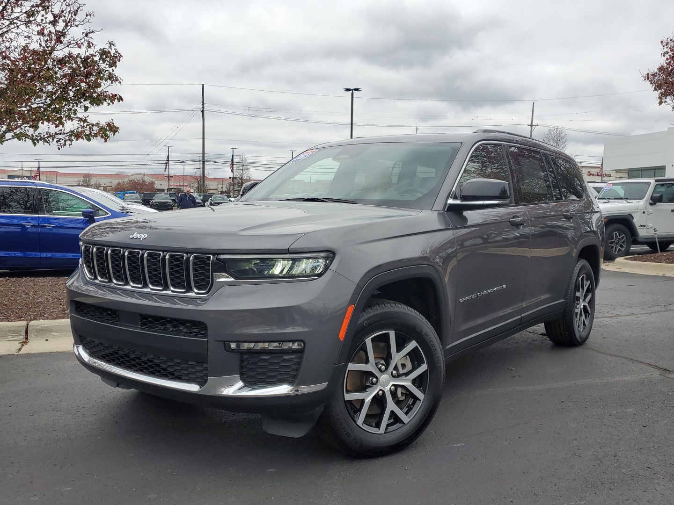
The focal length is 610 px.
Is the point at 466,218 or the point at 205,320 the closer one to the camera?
the point at 205,320

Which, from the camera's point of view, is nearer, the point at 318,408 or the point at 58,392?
the point at 318,408

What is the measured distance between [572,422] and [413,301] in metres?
1.29

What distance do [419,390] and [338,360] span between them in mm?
703

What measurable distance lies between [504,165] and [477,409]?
6.00ft

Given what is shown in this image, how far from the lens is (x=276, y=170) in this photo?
5082 millimetres

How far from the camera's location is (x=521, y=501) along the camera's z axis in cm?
288

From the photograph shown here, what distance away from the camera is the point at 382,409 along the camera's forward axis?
3316mm

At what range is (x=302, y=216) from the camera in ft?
11.3

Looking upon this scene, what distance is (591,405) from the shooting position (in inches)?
165

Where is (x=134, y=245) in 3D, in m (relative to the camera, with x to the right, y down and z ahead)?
(-1.05, -0.04, 3.17)

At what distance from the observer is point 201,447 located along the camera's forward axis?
3457 mm

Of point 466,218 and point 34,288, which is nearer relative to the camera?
point 466,218

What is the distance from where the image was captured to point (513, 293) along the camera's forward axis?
4465 mm

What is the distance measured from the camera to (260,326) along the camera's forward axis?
2.81 m

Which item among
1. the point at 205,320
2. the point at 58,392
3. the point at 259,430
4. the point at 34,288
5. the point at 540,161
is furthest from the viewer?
the point at 34,288

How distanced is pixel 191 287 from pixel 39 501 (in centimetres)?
121

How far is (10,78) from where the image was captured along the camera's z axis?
7.07 meters

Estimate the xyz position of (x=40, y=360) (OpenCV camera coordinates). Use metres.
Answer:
(-2.50, 0.91, 5.18)

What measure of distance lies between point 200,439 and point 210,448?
15 centimetres

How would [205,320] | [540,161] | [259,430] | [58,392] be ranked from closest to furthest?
[205,320]
[259,430]
[58,392]
[540,161]

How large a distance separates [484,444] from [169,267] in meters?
2.03

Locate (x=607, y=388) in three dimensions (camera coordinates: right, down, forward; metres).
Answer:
(2.00, 1.01, 4.55)
